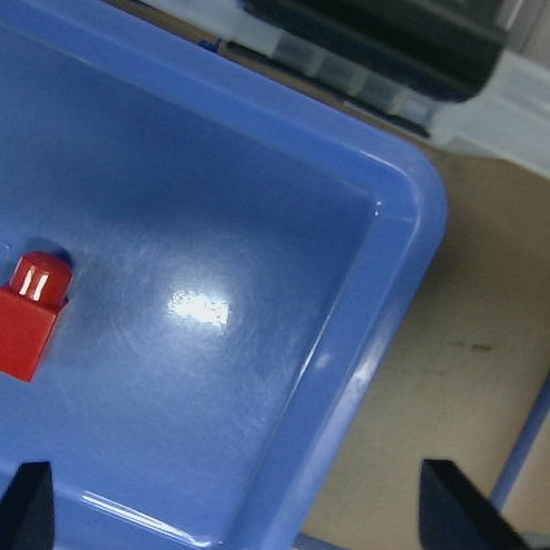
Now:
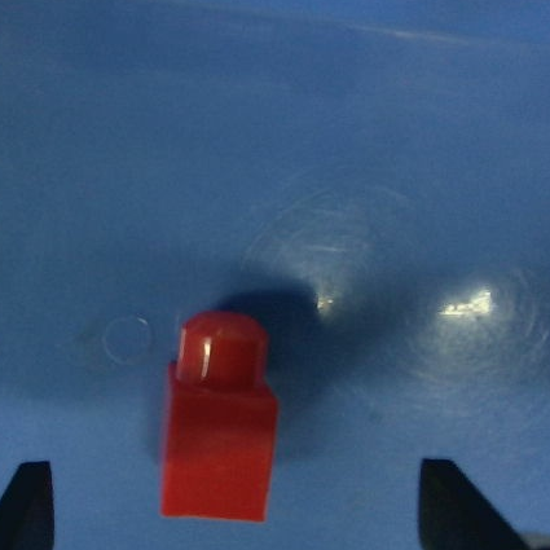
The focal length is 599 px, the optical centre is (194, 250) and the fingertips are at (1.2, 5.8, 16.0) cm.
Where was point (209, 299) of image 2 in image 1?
[47, 248]
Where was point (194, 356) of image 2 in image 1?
[22, 275]
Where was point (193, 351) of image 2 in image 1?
[22, 271]
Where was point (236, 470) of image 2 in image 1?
[20, 346]
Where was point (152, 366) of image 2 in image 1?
[1, 275]
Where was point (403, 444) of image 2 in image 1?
[147, 380]
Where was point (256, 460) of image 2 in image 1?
[34, 344]
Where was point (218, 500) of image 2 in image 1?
[5, 359]
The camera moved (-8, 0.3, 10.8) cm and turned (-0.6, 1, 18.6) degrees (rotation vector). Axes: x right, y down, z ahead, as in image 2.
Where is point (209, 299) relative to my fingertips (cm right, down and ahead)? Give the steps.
Same point in image 1: (47, 248)
Lens distortion: small
Corrected for the turn = (47, 248) rotated by (0.6, -1, -18.6) degrees = (42, 291)
Shift in x = 42 - 209 = -167 px
Pixels from centre = 42 - 194 = -152 px
Depth = (focal length * move right - pixels from centre * move ahead) / shift = (599 * (-8) - (-152) * 10.8) / (-167) = (-4792 - (-1641.6)) / (-167) = -3150.4 / (-167) = 18.9 cm
Right of the camera = (x - centre x) * depth / focal length = (209 - 194) * 18.9 / 599 = 0.5 cm
Down from the camera = (y - centre y) * depth / focal length = (299 - 250) * 18.9 / 599 = 1.5 cm
From the fingertips = (right, down, depth) - fingertips = (0.5, 1.5, 18.9) - (1.2, 5.8, 16.0) = (-0.7, -4.3, 2.9) cm
Between the fingers? no
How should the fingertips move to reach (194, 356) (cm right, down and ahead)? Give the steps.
Same point in image 1: (22, 275)
Lens distortion: small
Corrected for the turn = (22, 275) rotated by (0.6, -1, -18.6) degrees = (27, 324)
Shift in x = 27 - 194 = -167 px
Pixels from centre = 27 - 194 = -167 px
Depth = (focal length * move right - pixels from centre * move ahead) / shift = (599 * (-8) - (-167) * 10.8) / (-167) = (-4792 - (-1803.6)) / (-167) = -2988.4 / (-167) = 17.9 cm
Right of the camera = (x - centre x) * depth / focal length = (194 - 194) * 17.9 / 599 = 0.0 cm
Down from the camera = (y - centre y) * depth / focal length = (356 - 250) * 17.9 / 599 = 3.2 cm
From the fingertips = (right, down, depth) - fingertips = (0.0, 3.2, 17.9) - (1.2, 5.8, 16.0) = (-1.2, -2.6, 1.9) cm
Between the fingers? no
